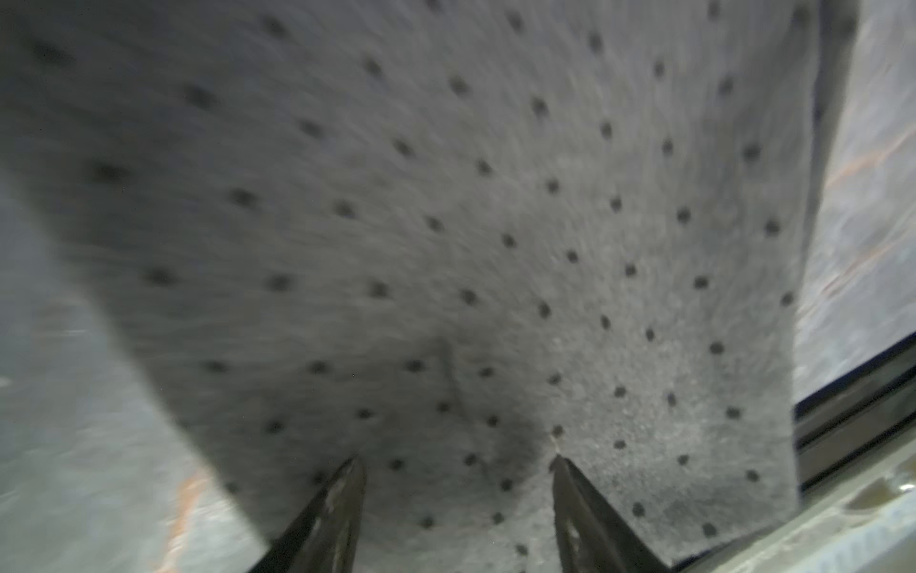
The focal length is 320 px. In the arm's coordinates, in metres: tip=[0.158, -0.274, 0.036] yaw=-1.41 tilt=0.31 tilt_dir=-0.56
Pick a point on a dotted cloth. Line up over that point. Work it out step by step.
Dotted cloth: pixel (431, 233)
Going straight down, the gripper lands at: (448, 441)
Gap right in the picture ~ -0.003 m
Gap up in the picture ~ 0.064 m
Picture right, in the arm's axes = (cos(yaw), sin(yaw)) = (cos(-1.41), sin(-1.41)) = (0.160, -0.987)
Picture up, in the arm's axes = (-sin(yaw), cos(yaw)) = (0.987, 0.160)
Move = gap right * picture right + gap up * picture up = -0.003 * (0.160, -0.987) + 0.064 * (0.987, 0.160) = (0.063, 0.013) m
Goal = tip + move = (0.158, -0.274) + (0.063, 0.013) = (0.221, -0.261) m
Length of the move = sqrt(0.063**2 + 0.013**2) = 0.064 m
Already lined up (within 0.02 m)? 0.064 >= 0.02, so no
